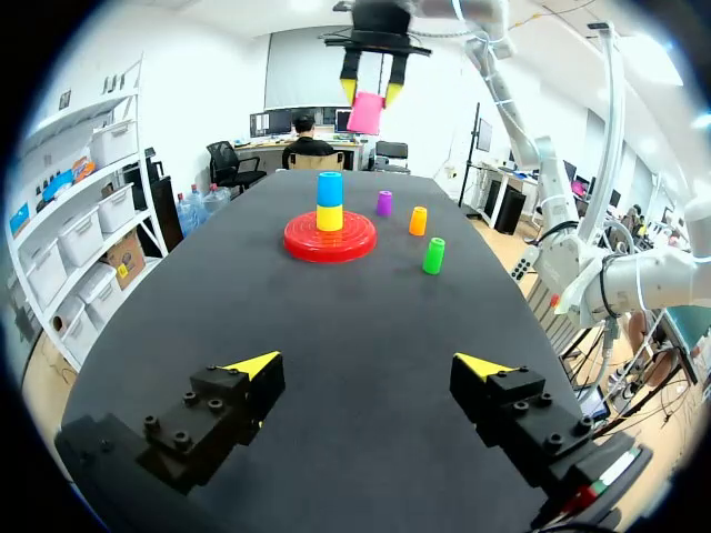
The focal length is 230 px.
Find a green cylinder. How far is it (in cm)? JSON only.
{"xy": [436, 250], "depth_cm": 34.5}
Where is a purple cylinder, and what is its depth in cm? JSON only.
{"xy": [383, 197], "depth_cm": 52.3}
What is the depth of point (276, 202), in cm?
59.0
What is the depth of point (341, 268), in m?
0.362
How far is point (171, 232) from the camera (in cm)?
149.6
